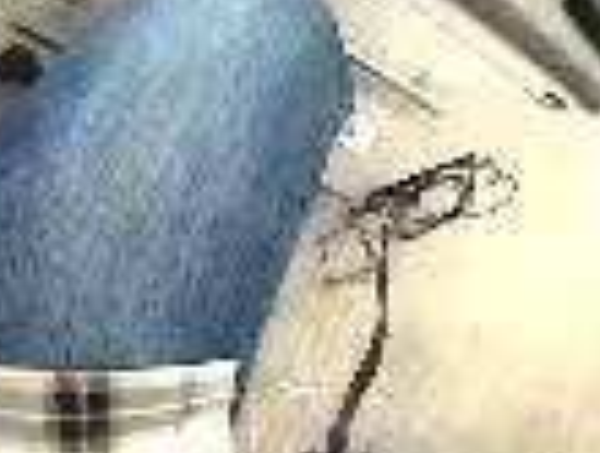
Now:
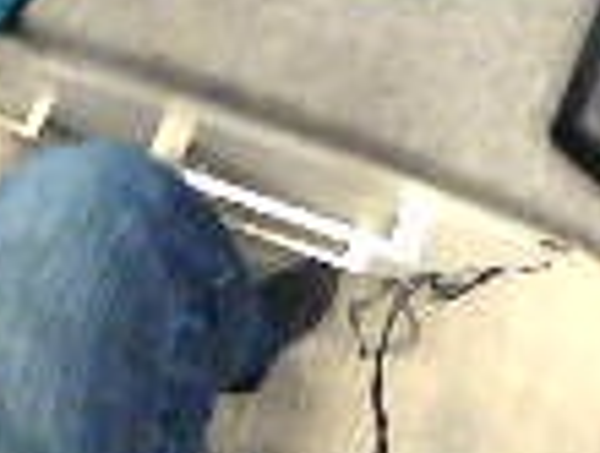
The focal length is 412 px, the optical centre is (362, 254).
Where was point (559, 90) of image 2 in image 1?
out of view
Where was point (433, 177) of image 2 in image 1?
[478, 11]
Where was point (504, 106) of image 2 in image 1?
out of view
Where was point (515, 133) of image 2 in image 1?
[537, 2]
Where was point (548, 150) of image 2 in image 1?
[561, 14]
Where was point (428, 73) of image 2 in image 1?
out of view
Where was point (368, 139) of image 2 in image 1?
out of view
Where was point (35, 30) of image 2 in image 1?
out of view
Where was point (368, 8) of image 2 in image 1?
out of view
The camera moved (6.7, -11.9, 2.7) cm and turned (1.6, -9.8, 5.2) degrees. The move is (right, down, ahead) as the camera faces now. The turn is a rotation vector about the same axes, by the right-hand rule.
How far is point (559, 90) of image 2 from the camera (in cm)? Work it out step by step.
In image 1: out of view, so can't triangulate
Estimated depth ≈ 19.5 cm
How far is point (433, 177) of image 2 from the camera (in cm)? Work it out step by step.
In image 1: (478, 11)
Lens distortion: too large to triangulate
Estimated depth ≈ 18.5 cm
